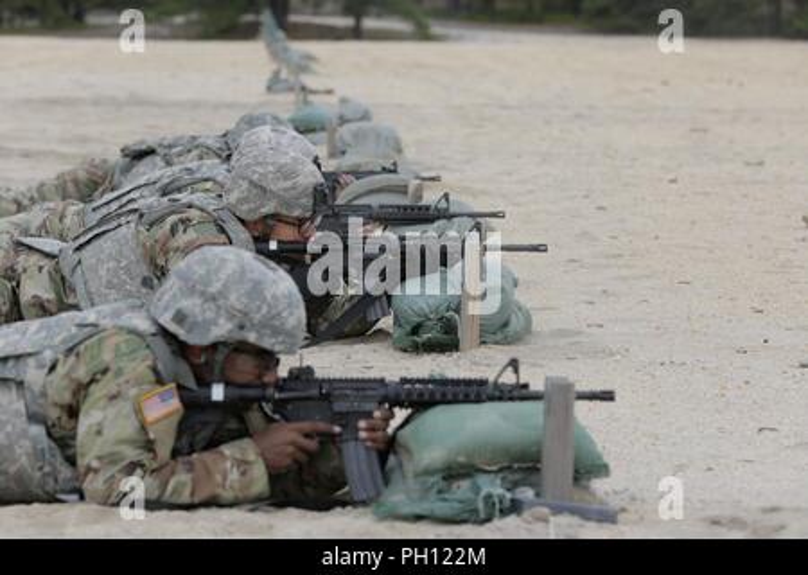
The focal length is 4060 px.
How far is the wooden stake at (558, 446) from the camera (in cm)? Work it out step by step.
Edges: (558, 376), (557, 501)
Physical size ≈ 33.2 cm
Apparent size = √((558 − 557)² + (501 − 376)²) = 125 px
Depth = focal length × physical size ÷ apparent size = 4060 × 33.2 ÷ 125 = 1078.3 cm
